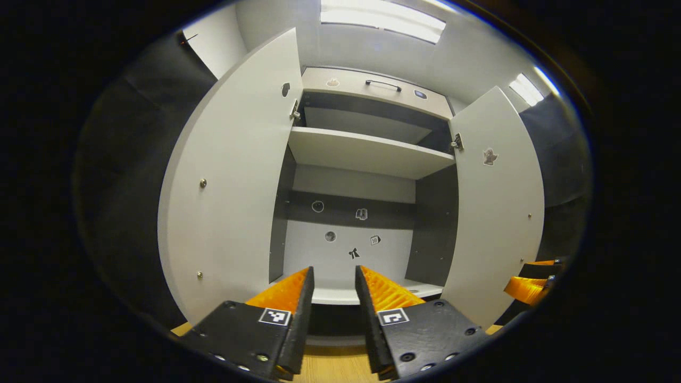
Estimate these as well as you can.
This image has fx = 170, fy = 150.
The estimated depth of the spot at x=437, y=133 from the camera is four hundred eighty-one millimetres.
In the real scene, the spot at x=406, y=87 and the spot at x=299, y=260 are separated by seven hundred seventy-five millimetres, point to point.
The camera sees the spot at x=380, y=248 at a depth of six hundred twenty-five millimetres.
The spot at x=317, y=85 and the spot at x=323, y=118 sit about one hundred sixty-one millimetres from each other.
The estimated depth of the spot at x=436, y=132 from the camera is four hundred eighty-four millimetres.
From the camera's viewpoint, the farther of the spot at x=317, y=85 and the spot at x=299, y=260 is the spot at x=299, y=260.
